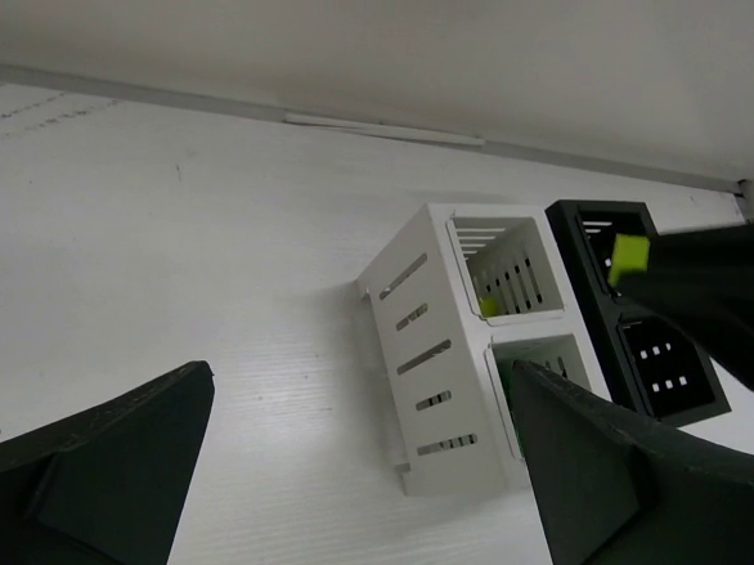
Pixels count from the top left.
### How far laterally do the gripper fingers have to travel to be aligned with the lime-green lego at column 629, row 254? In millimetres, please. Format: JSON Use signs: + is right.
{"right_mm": 117}

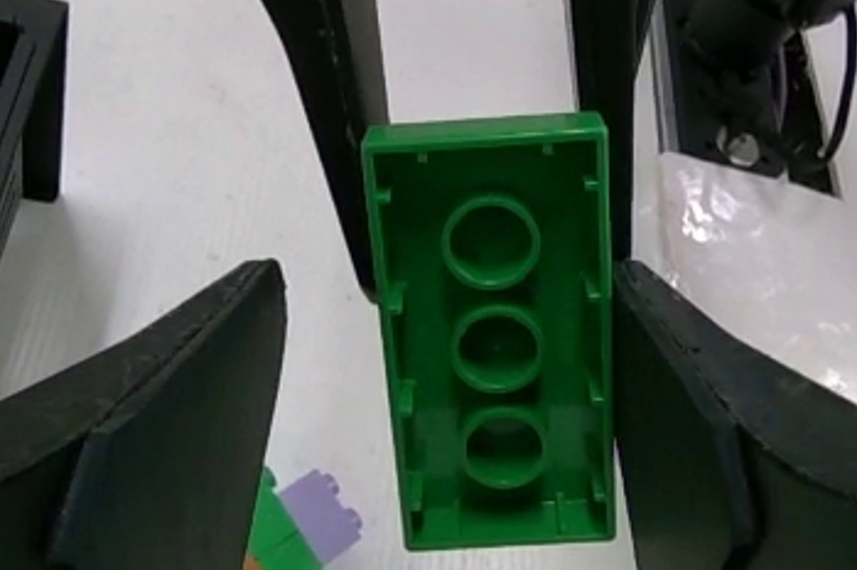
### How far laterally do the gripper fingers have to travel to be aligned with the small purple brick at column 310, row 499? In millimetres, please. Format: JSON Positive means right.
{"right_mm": -56}

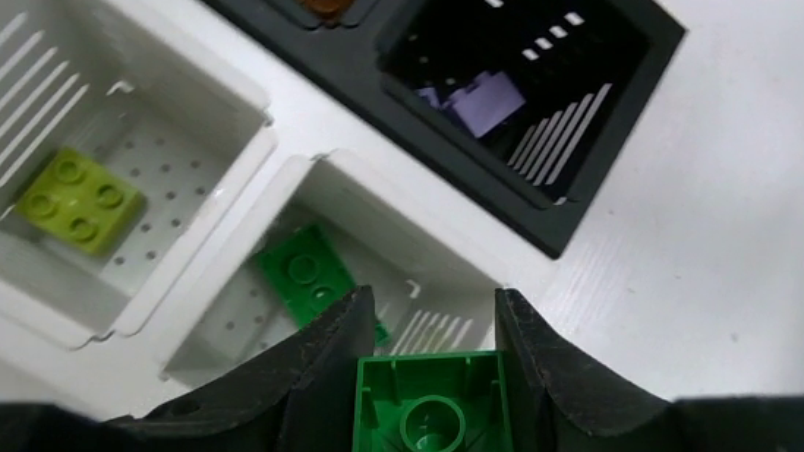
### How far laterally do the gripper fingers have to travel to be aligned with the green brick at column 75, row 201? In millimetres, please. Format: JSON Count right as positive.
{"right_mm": -142}

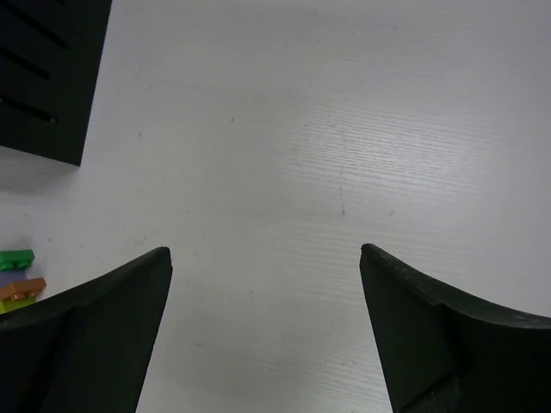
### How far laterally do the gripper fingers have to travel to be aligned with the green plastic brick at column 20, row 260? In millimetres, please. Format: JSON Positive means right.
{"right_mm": -225}

